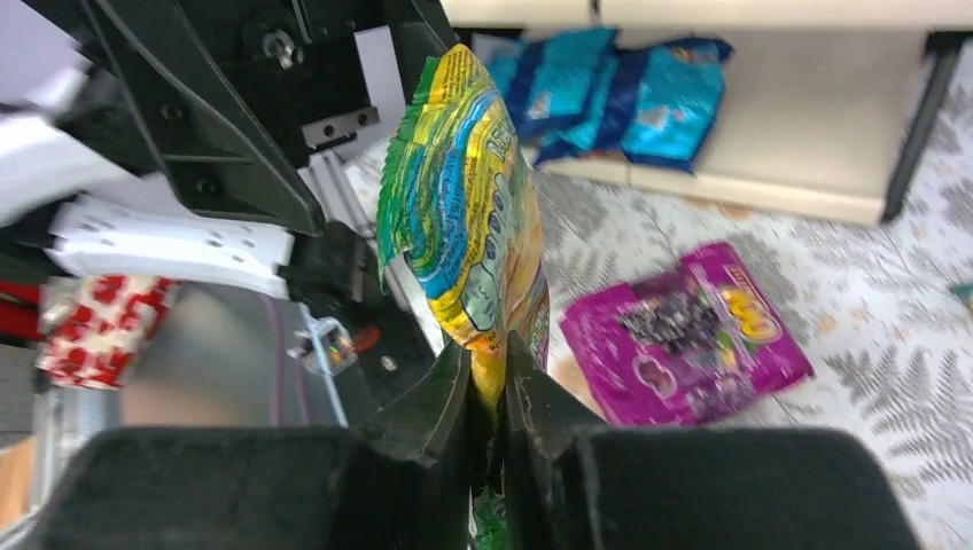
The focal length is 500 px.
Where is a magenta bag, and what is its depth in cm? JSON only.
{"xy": [684, 346], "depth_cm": 40.1}
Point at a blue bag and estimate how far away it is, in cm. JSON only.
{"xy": [653, 117], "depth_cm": 50.2}
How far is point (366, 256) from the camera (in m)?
0.578
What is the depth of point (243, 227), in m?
0.477
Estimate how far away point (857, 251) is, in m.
0.446
